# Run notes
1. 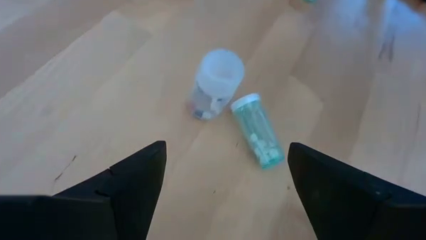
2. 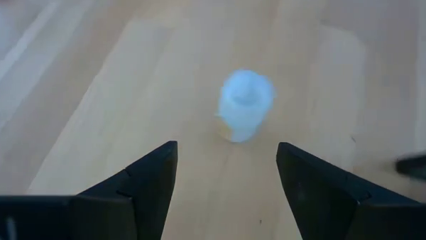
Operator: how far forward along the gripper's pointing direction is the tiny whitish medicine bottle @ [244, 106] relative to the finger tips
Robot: 1.4 inches
